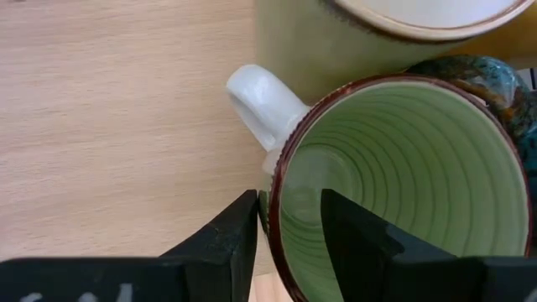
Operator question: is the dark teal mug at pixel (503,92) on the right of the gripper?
yep
